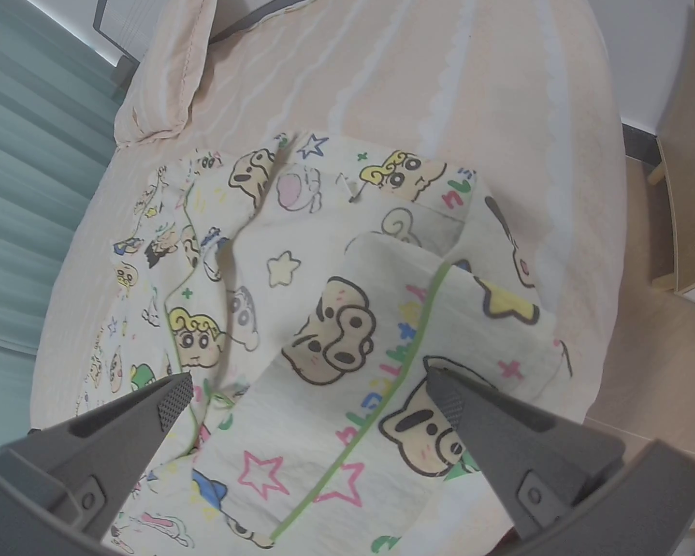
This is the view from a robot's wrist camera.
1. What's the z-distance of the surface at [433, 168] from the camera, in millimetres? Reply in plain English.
The camera sees the surface at [433, 168] at a depth of 131 millimetres.
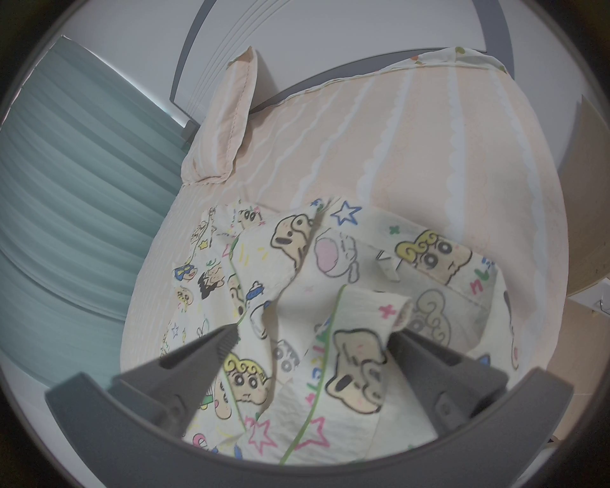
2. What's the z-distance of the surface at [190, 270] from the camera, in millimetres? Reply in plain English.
The camera sees the surface at [190, 270] at a depth of 230 millimetres.
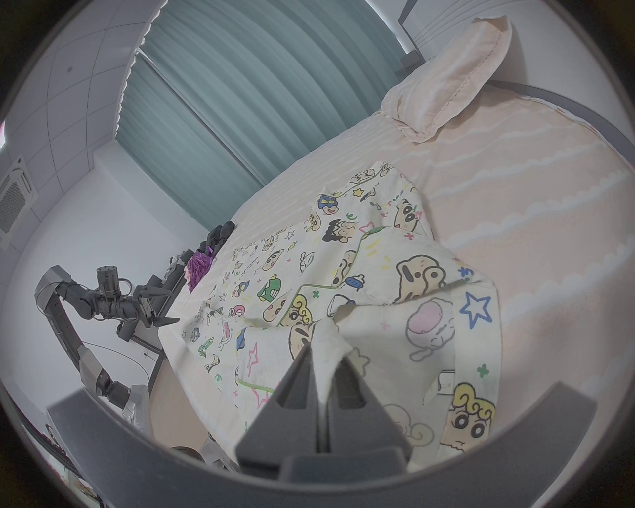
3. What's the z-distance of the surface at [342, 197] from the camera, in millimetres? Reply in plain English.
The camera sees the surface at [342, 197] at a depth of 300 millimetres.
